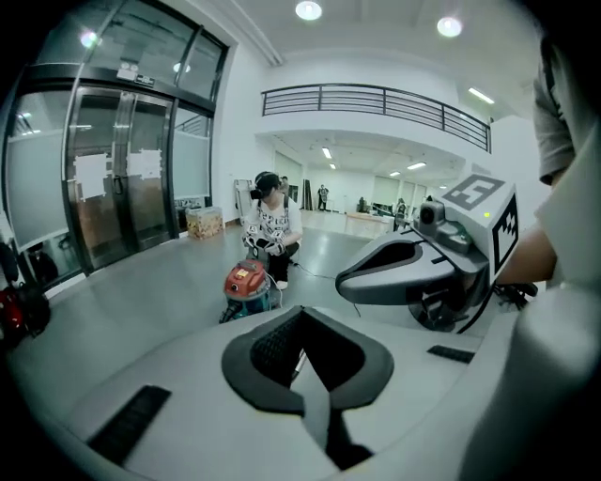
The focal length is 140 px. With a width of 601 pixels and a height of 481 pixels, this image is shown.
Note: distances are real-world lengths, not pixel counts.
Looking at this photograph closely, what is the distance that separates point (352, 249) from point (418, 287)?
253.3 centimetres

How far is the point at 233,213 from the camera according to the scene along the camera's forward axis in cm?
318.9

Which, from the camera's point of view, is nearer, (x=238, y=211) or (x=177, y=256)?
(x=177, y=256)

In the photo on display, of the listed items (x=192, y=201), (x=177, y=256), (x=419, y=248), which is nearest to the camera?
(x=419, y=248)

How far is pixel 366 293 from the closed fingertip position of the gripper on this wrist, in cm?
5.3

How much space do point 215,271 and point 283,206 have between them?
1089 mm

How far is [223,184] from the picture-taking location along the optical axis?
2.73 m

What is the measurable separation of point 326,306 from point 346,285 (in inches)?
47.23

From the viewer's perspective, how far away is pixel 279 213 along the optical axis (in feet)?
4.12

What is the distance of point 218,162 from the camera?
96.80 inches

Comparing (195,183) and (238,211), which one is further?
(238,211)

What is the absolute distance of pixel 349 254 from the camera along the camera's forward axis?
2.27m

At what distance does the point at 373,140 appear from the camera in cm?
284.8

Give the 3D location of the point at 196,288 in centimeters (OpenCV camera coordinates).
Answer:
(-101.3, 50.8, 116.5)

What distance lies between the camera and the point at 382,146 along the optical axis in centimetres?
304.2

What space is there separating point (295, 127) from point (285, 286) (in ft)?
11.43

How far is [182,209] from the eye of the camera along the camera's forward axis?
7.283 ft

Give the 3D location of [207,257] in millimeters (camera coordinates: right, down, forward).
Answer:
(-1275, 285, 1732)

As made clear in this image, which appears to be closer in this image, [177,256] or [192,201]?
[177,256]

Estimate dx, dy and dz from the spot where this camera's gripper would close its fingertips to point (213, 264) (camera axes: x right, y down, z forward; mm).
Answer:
(-1096, 291, 1498)

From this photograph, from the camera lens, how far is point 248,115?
2.72 m

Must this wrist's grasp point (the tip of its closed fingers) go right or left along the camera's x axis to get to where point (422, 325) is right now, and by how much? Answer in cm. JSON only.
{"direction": "right", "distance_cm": 107.6}

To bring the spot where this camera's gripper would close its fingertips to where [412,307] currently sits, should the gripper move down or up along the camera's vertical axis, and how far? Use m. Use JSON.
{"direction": "down", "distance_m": 0.656}

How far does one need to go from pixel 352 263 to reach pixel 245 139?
3.93 meters

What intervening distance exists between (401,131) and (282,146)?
3812 millimetres

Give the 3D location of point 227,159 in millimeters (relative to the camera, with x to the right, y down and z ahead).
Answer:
(-1554, -1671, 2631)

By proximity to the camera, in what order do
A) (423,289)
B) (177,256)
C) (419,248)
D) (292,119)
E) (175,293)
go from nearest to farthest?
(423,289) → (419,248) → (175,293) → (177,256) → (292,119)
